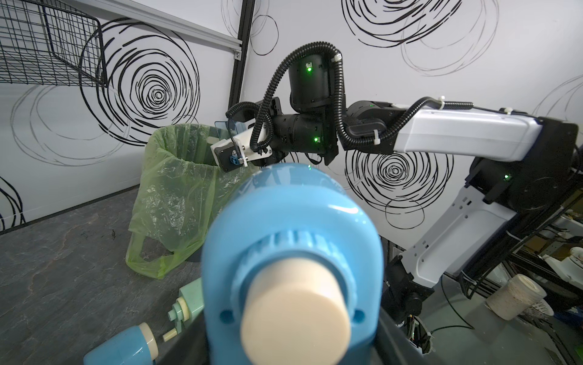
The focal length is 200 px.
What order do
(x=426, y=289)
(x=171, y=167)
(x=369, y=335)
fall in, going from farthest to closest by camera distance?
(x=426, y=289)
(x=171, y=167)
(x=369, y=335)

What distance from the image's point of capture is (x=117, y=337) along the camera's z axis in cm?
26.4

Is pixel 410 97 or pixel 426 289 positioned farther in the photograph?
pixel 410 97

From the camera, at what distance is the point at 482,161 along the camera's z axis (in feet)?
1.124

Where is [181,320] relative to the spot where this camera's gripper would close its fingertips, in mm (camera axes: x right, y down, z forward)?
(-177, 157, 236)

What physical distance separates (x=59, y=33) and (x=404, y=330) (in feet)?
3.015

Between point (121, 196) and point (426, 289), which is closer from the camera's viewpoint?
point (426, 289)

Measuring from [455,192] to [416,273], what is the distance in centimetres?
35.5

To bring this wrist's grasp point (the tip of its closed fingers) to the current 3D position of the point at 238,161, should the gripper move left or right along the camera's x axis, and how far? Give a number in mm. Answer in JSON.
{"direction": "left", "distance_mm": 74}

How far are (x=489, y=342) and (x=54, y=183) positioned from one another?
3.704ft

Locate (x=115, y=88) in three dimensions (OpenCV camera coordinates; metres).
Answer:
(-0.423, -0.219, 0.495)

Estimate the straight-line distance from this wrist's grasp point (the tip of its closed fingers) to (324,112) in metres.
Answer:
0.236

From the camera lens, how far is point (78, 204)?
1.702ft

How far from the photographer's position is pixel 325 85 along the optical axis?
262 millimetres

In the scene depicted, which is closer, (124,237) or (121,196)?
(124,237)

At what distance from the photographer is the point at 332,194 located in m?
0.061

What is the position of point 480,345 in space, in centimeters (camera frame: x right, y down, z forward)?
(48.4, 38.0, 51.3)

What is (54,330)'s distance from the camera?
310mm

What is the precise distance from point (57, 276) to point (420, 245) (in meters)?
0.690

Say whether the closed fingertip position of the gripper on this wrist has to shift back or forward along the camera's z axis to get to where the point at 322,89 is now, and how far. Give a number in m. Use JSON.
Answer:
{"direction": "forward", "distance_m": 0.168}

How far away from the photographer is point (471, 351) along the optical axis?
49.0cm

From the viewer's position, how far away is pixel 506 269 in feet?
2.734

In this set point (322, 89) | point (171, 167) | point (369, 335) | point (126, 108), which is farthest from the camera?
point (126, 108)

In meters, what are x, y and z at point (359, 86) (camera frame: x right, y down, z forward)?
(0.222, -0.290, 0.644)

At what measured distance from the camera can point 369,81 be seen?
628 mm

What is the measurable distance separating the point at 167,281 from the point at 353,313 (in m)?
0.471

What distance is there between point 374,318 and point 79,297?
1.664 feet
